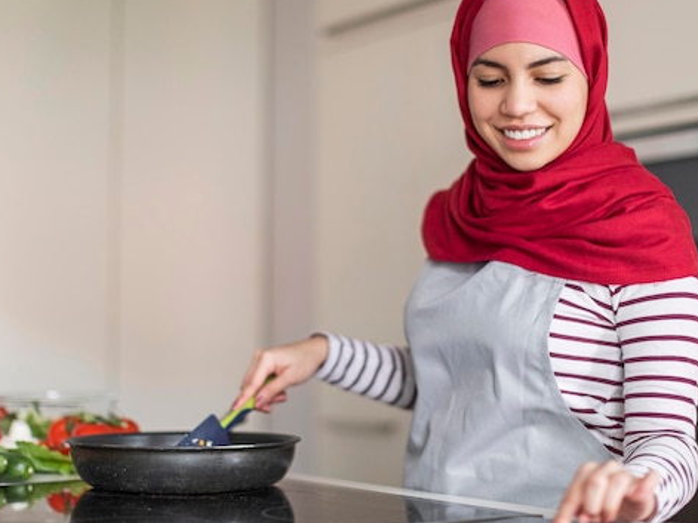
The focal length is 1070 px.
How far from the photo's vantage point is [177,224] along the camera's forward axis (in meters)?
2.85

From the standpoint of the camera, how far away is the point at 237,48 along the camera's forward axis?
2900 millimetres

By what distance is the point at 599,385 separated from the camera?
1.15m

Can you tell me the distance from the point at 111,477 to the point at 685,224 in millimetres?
665

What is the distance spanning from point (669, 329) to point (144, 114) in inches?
78.7

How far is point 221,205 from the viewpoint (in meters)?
2.87

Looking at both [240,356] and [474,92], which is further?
[240,356]

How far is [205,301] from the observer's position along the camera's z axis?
286 cm

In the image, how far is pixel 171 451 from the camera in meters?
0.98

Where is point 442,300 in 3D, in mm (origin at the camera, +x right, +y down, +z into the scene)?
(112, 46, 1279)

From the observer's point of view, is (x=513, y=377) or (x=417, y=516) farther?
(x=513, y=377)

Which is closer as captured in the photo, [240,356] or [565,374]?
[565,374]

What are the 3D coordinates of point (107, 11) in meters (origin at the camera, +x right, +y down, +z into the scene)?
(-0.62, -0.64, 2.77)

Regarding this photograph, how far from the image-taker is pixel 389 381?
1.44 meters

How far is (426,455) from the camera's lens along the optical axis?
1.26m

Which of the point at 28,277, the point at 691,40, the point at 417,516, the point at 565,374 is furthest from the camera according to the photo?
the point at 28,277

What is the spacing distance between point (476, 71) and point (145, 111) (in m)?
1.70

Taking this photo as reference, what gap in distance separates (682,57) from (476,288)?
3.08 ft

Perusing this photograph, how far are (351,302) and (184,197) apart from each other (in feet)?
1.94

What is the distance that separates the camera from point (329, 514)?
94 centimetres

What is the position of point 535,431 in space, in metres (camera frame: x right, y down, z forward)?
(0.21, 0.19, 1.18)

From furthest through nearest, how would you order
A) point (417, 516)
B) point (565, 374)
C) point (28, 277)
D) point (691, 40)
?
point (28, 277)
point (691, 40)
point (565, 374)
point (417, 516)

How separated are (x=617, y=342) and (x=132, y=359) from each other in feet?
6.07
